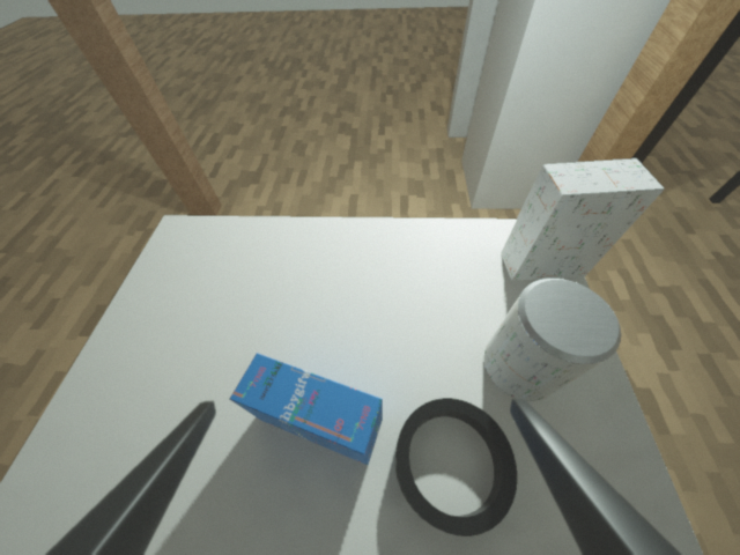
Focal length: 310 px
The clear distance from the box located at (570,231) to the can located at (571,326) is 0.072 m.
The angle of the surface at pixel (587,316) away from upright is 90°.
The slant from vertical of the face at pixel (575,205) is 0°.
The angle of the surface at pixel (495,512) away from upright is 89°.
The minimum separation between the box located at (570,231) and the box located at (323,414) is 0.229 m.
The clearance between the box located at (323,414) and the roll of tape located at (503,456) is 0.018 m.
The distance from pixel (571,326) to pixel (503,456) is 0.122 m.
